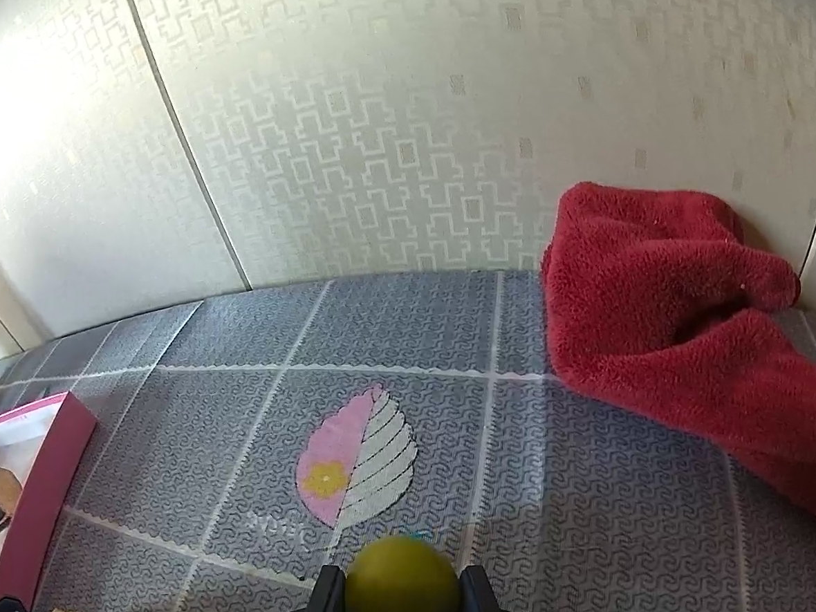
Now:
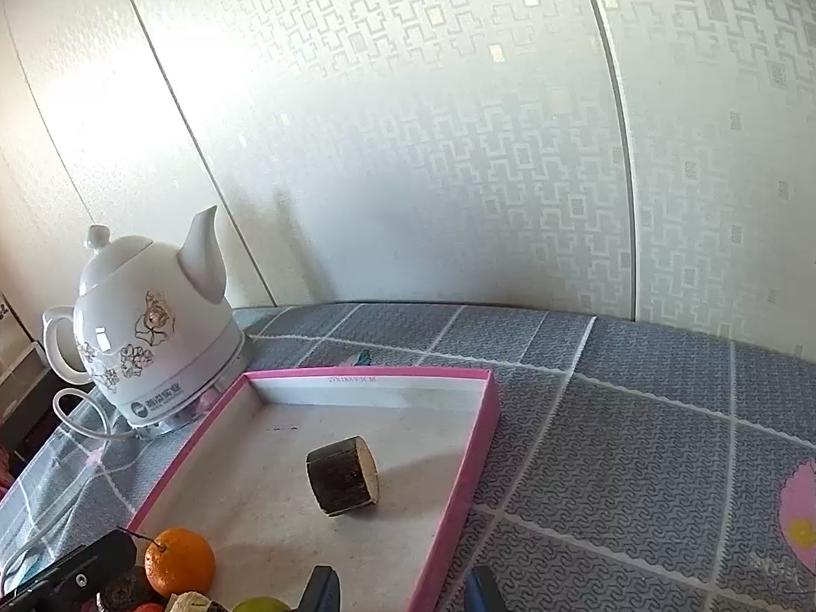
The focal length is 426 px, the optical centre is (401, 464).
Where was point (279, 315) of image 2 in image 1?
[18, 362]
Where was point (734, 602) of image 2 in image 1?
[217, 568]
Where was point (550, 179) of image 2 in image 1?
[138, 190]
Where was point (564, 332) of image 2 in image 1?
[171, 325]
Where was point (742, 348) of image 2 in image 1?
[340, 284]
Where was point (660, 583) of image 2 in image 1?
[155, 553]
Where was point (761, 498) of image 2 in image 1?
[281, 449]
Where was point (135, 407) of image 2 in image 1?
out of view
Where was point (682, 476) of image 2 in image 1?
[203, 444]
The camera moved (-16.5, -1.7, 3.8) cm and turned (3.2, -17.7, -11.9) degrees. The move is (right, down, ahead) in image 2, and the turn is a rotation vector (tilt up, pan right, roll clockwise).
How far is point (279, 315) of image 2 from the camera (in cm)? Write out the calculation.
Same point in image 1: (18, 362)
Lens distortion: too large to triangulate
Depth: about 42.3 cm
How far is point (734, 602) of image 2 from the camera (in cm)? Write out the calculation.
Same point in image 1: (217, 568)
Lens distortion: too large to triangulate
Depth: about 12.6 cm
